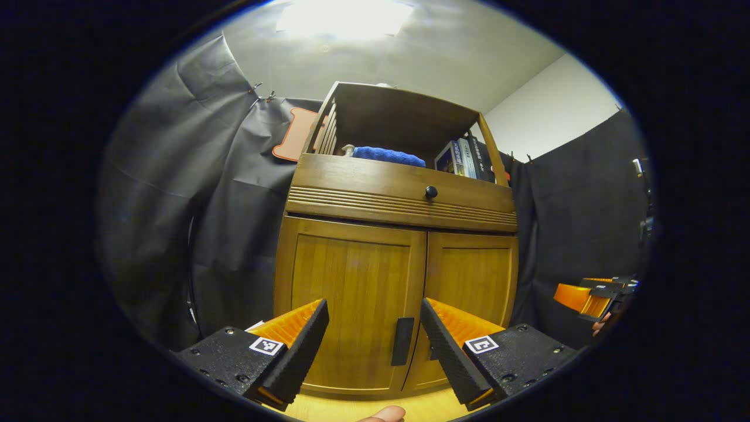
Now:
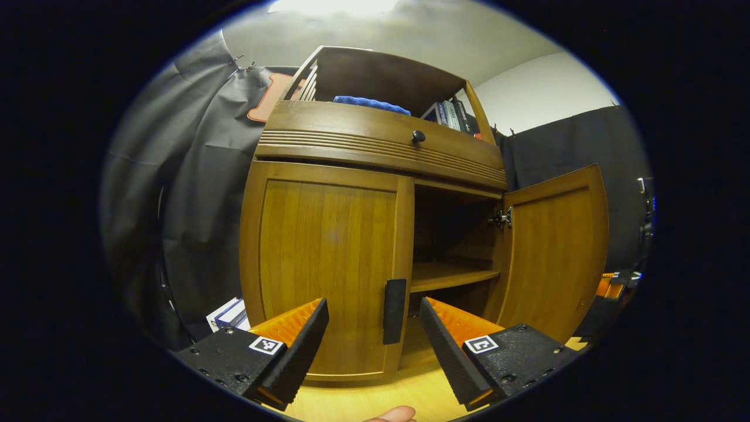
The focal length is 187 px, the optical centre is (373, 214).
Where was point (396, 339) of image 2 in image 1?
[403, 362]
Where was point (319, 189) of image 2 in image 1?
[343, 244]
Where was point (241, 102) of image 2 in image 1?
[265, 137]
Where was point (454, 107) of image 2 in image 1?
[469, 145]
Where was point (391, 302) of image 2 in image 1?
[401, 334]
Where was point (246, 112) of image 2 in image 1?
[271, 149]
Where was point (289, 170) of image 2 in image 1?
[316, 226]
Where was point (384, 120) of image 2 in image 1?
[399, 175]
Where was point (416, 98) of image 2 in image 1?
[431, 136]
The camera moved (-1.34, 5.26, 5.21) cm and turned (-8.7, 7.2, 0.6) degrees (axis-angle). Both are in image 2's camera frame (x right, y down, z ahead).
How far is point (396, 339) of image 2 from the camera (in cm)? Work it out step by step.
Match in image 1: (403, 362)
Lens distortion: too large to triangulate
Estimated depth ≈ 22.7 cm
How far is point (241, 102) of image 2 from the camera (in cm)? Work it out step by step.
Match in image 1: (265, 137)
Lens distortion: too large to triangulate
Estimated depth ≈ 48.8 cm
